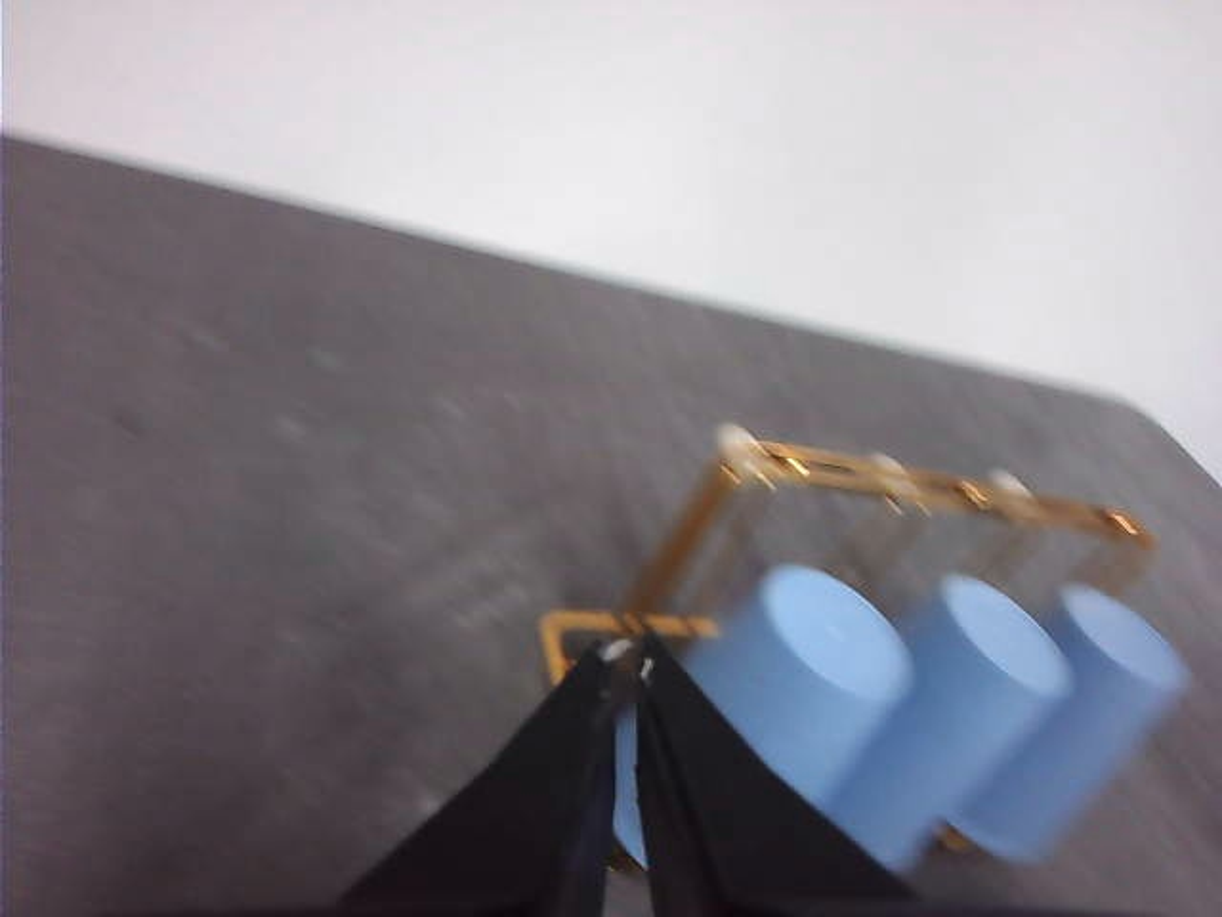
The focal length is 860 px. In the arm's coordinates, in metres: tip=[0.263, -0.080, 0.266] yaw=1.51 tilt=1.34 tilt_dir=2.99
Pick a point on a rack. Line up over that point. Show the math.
Rack: pixel (917, 484)
Spot straight below the gripper: below the picture
Error right in the picture ≈ 0.149 m
Error up in the picture ≈ 0.198 m
Picture right, in the arm's axes = (cos(yaw), sin(yaw)) = (cos(1.51), sin(1.51)) = (0.061, 0.998)
Picture up, in the arm's axes = (-sin(yaw), cos(yaw)) = (-0.998, 0.061)
Move = error right × picture right + error up × picture up = 0.149 × (0.061, 0.998) + 0.198 × (-0.998, 0.061) = (-0.189, 0.161) m
Goal = tip + move = (0.263, -0.080) + (-0.189, 0.161) = (0.074, 0.081) m
Distance to move = √((-0.189)² + 0.161²) = 0.248 m
Lined up to begin with (within 0.02 m)? 0.248 ≥ 0.02, so no
